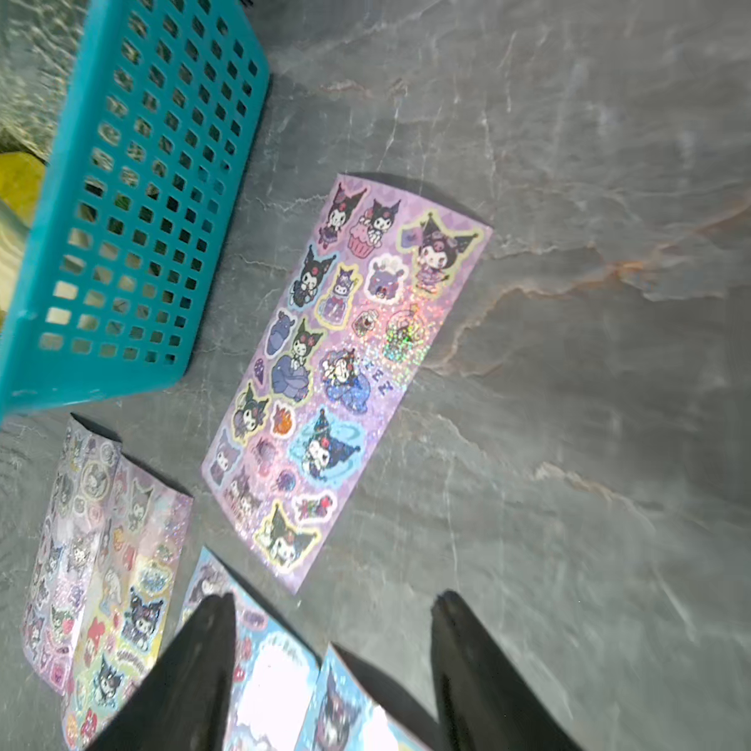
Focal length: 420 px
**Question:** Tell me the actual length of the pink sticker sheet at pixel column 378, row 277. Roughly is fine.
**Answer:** 17 centimetres

